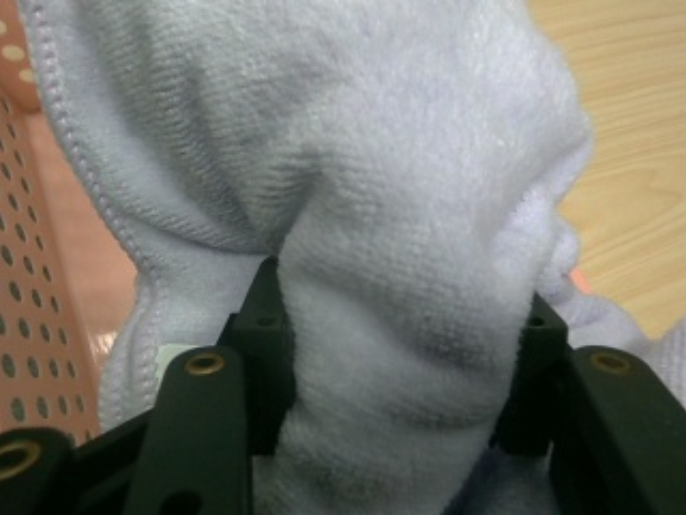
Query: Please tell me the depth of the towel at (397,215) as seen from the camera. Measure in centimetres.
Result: Approx. 6.5 centimetres
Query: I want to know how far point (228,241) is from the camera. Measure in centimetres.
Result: Approx. 9.2 centimetres
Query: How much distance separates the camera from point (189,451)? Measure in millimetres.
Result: Approx. 54 millimetres
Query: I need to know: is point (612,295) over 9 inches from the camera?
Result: Yes
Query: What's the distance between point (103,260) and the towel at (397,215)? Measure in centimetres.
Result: Approx. 21.4 centimetres
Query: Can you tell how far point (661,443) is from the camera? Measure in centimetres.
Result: Approx. 5.5 centimetres
